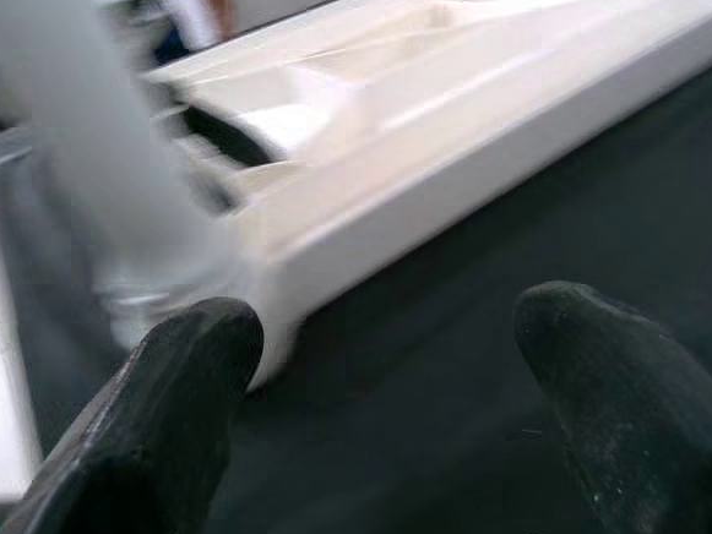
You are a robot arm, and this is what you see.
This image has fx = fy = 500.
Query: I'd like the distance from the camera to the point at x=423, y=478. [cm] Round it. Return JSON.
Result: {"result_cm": 13}
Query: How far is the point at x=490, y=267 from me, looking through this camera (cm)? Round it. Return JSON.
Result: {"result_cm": 19}
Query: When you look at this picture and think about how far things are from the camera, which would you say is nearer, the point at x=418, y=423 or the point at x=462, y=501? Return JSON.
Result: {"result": "point at x=462, y=501"}
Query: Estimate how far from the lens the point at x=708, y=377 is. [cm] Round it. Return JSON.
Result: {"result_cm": 7}
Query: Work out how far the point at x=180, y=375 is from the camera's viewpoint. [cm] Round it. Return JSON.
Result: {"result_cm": 7}
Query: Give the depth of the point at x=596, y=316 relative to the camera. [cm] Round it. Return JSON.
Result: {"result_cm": 8}
